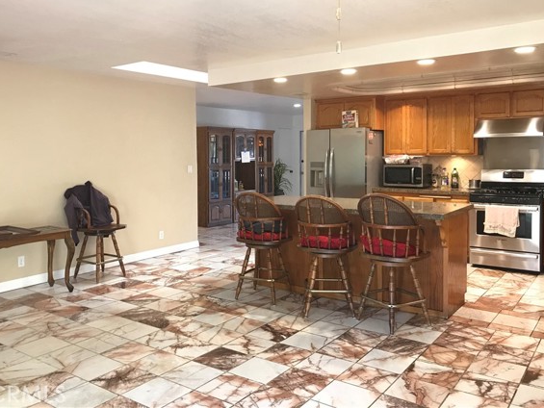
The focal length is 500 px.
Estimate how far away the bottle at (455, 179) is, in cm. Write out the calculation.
Opposite edges: (455, 167), (454, 188)
Real span ≈ 28.0 cm
Apparent span = √((455 - 454)² + (188 - 167)²) = 21 px
Depth = focal length × real span / apparent span = 500 × 28.0 / 21 = 666.7 cm
